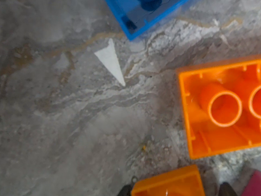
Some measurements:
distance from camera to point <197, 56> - 3 inches
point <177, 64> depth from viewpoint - 3 inches
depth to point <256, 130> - 3 inches
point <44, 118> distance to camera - 4 inches
